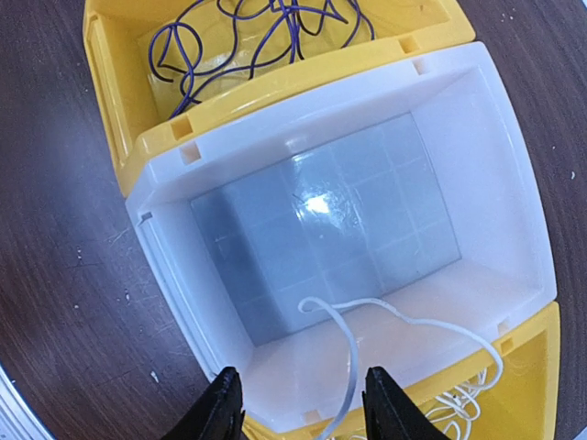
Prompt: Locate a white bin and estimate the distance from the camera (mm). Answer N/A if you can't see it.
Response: (477,147), 123mm

